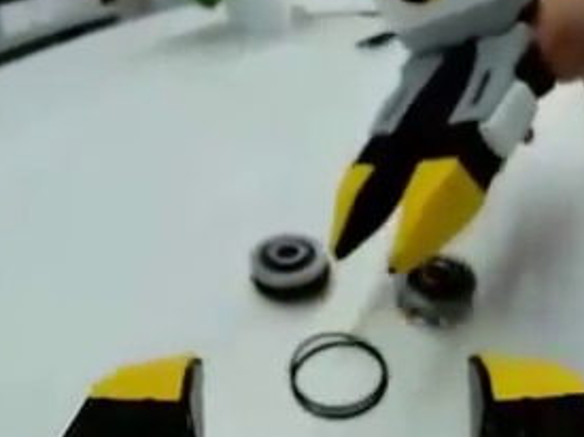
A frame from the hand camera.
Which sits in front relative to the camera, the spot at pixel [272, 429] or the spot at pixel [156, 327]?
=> the spot at pixel [272, 429]
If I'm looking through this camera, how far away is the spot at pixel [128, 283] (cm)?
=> 26.5 centimeters
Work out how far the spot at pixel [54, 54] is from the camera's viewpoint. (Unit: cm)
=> 94.3 centimeters
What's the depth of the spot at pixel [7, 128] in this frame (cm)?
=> 52.5 centimeters
